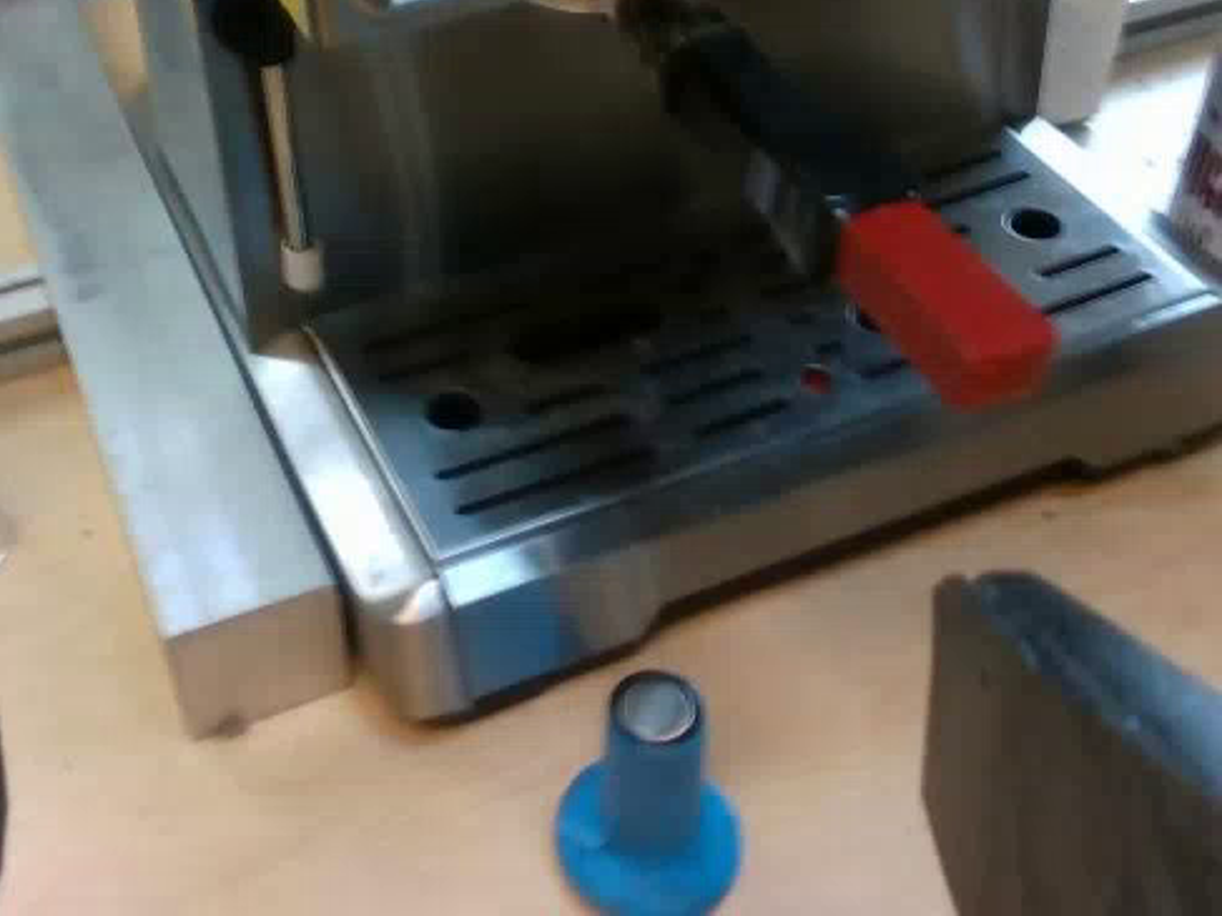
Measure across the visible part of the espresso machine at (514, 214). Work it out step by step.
Actual span ≈ 34.4 cm
Edges: (174, 214), (1130, 214)
Span in the image = 1130 - 174 = 956 px
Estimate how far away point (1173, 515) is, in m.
0.51
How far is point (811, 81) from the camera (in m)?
0.53
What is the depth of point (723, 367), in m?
0.49
